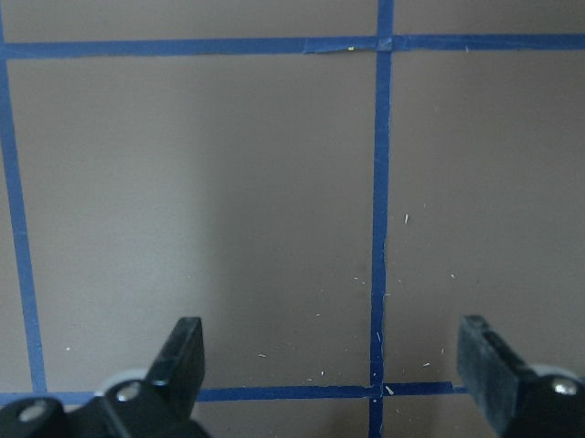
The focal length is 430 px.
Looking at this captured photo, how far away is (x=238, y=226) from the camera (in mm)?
285

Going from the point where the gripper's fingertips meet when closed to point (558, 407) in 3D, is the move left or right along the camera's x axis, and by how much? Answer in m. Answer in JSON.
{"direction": "right", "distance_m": 0.043}

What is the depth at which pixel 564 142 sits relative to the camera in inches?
10.99

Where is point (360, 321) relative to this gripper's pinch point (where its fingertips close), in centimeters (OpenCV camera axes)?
(3.1, 3.3, 13.7)

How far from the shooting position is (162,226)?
0.284 m

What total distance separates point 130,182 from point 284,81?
11.9cm

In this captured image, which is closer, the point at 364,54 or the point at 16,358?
the point at 364,54

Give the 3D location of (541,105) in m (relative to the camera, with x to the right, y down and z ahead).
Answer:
(0.156, -0.073, 0.275)

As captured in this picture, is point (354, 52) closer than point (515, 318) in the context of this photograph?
Yes

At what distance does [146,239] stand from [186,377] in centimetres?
17.8

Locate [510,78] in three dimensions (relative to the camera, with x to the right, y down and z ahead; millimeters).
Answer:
(135, -90, 272)

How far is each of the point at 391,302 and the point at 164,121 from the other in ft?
0.633

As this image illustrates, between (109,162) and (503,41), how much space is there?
26.3 cm

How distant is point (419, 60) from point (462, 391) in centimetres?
23.2

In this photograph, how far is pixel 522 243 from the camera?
0.290m

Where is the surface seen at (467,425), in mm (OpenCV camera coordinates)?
(123, 152, 311)

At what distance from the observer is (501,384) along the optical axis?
11.0 cm

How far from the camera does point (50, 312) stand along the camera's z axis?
0.292m

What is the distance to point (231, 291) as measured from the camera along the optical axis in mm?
291

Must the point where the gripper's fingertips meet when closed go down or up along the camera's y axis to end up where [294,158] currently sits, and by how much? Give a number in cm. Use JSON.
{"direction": "up", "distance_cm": 7.7}

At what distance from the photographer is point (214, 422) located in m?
0.307

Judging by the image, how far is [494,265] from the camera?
29.2 cm

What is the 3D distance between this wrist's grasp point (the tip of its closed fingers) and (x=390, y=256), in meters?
0.140

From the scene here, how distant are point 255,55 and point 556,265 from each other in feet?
0.805
